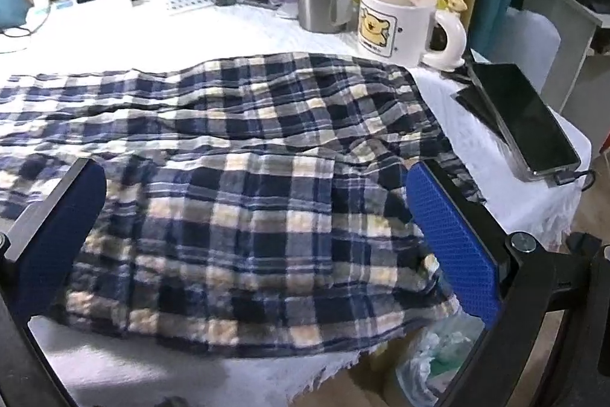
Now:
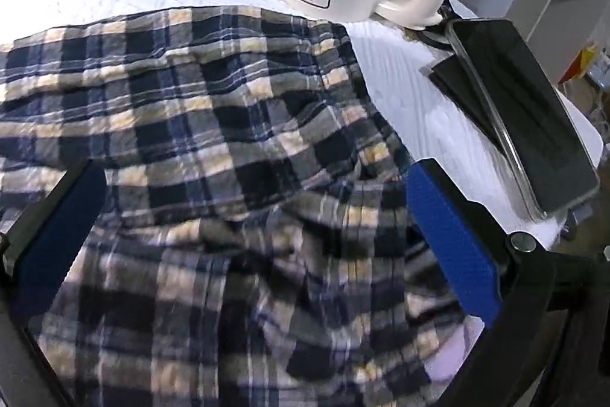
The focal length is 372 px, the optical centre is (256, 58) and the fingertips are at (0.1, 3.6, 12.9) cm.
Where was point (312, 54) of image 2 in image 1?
[387, 79]
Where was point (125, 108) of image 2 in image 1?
[268, 106]
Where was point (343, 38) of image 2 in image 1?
[405, 72]
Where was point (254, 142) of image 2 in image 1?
[351, 126]
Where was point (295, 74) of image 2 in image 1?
[380, 84]
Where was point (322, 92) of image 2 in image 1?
[396, 95]
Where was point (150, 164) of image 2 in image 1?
[288, 137]
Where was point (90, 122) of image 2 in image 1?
[245, 114]
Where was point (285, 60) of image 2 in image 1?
[372, 79]
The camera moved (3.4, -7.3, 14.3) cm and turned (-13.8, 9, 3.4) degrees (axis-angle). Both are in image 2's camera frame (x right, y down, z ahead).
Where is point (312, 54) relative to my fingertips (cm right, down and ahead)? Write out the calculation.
In image 1: (387, 79)
Lens distortion: small
Corrected for the turn = (387, 79) rotated by (13.8, -9, -3.4) degrees = (324, -17)
Shift in y = -17 − 54 = -71 px
Pixels from centre = -17 − 58 = -75 px
Depth = (focal length × move down − pixels from centre × move ahead) ÷ shift = (372 × (-7.3) − (-75) × 14.3) ÷ (-71) = (-2715.6 − (-1072.5)) ÷ (-71) = -1643.1 ÷ (-71) = 23.1 cm
Right of the camera = (x − centre x) × depth ÷ focal length = (312 − 256) × 23.1 ÷ 372 = 3.5 cm
Down from the camera = (y − centre y) × depth ÷ focal length = (54 − 58) × 23.1 ÷ 372 = -0.2 cm
From the fingertips = (right, down, depth) − fingertips = (3.5, -0.2, 23.1) − (0.1, 3.6, 12.9) = (3.4, -3.8, 10.2) cm
Would closing now pinch that exact spot? no
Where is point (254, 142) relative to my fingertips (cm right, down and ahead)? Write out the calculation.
In image 1: (351, 126)
Lens distortion: small
Corrected for the turn = (351, 126) rotated by (13.8, -9, -3.4) degrees = (291, 31)
Shift in y = 31 − 142 = -111 px
Pixels from centre = 31 − 58 = -27 px
Depth = (focal length × move down − pixels from centre × move ahead) ÷ shift = (372 × (-7.3) − (-27) × 14.3) ÷ (-111) = (-2715.6 − (-386.1)) ÷ (-111) = -2329.5 ÷ (-111) = 21.0 cm
Right of the camera = (x − centre x) × depth ÷ focal length = (254 − 256) × 21.0 ÷ 372 = -0.1 cm
Down from the camera = (y − centre y) × depth ÷ focal length = (142 − 58) × 21.0 ÷ 372 = 4.7 cm
From the fingertips = (right, down, depth) − fingertips = (-0.1, 4.7, 21.0) − (0.1, 3.6, 12.9) = (-0.2, 1.1, 8.1) cm
Would closing now pinch that exact spot? no
